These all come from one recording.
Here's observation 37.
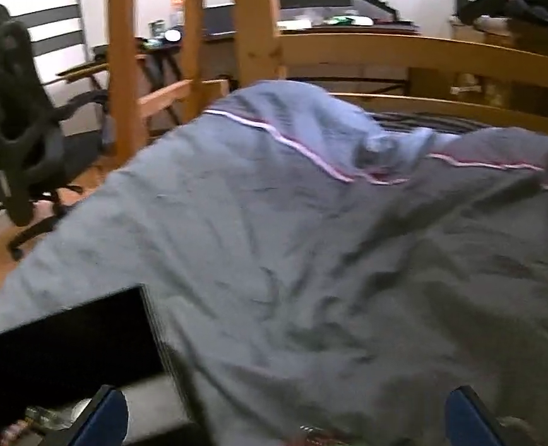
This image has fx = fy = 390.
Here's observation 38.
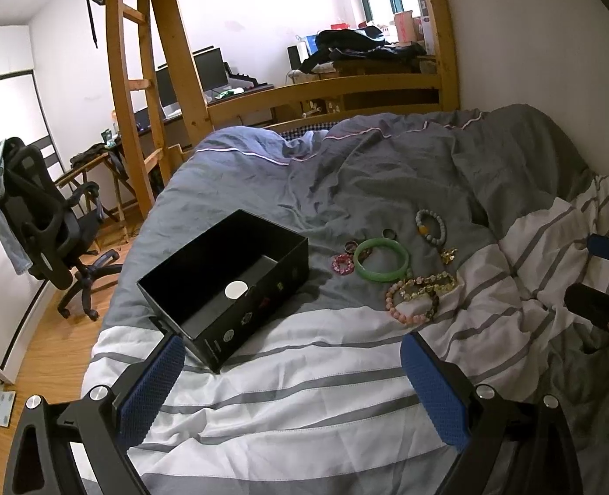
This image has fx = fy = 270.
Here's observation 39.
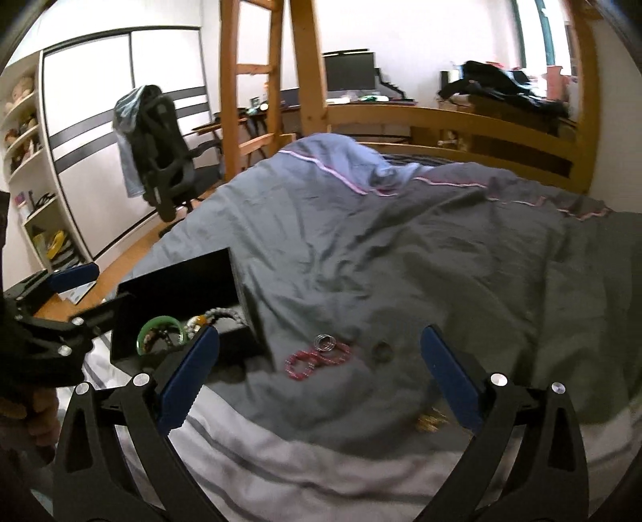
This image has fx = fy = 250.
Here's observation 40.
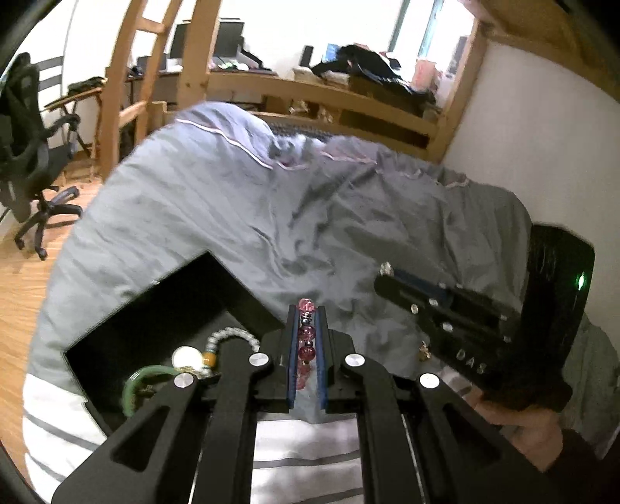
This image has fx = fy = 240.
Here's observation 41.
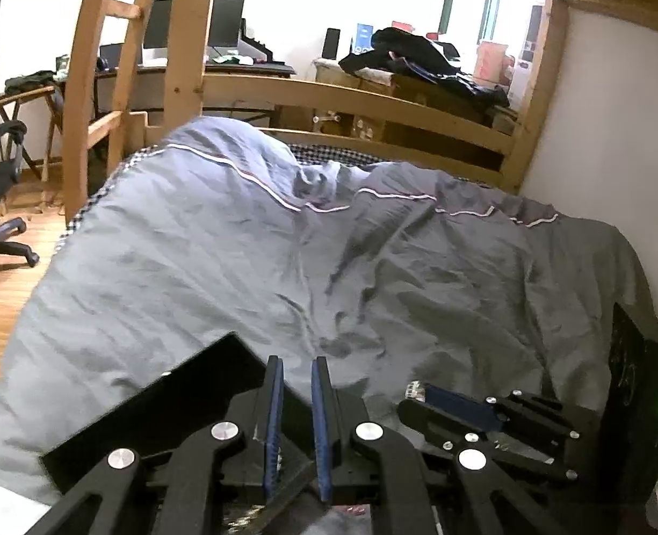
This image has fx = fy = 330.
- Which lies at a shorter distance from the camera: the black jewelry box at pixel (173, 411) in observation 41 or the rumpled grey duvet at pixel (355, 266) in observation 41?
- The black jewelry box.
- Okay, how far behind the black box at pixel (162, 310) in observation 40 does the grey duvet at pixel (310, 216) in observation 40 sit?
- ~207 mm.
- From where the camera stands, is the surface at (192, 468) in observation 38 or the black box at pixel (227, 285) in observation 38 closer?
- The surface at (192, 468) in observation 38.
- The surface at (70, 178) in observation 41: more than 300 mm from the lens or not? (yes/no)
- Yes.
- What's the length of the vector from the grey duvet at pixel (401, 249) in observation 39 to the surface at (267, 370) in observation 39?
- ~246 mm.
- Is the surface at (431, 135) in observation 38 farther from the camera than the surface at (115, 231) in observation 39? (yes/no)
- No.
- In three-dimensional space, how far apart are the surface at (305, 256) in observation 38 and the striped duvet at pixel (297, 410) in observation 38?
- ~180 mm.
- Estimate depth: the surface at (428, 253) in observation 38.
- ~337 mm.
